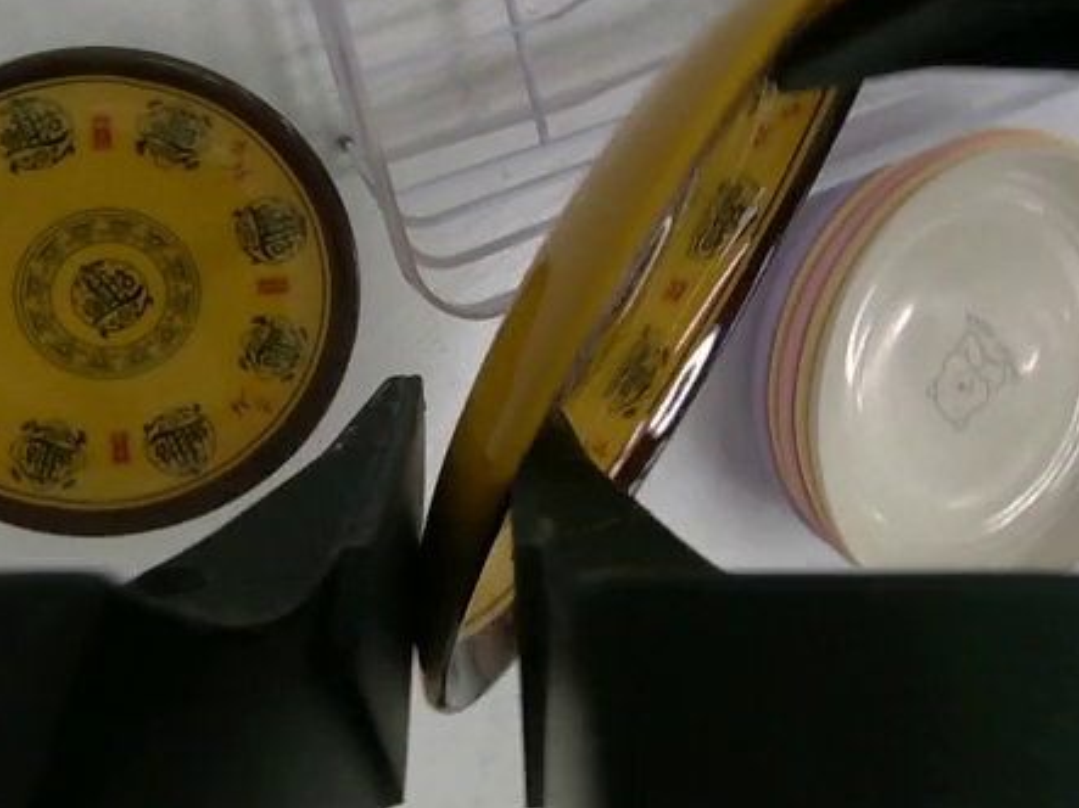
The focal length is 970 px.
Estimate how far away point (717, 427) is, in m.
0.418
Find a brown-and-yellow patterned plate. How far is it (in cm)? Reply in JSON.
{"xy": [96, 273], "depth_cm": 30.2}
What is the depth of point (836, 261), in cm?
36.8
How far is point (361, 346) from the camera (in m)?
0.346
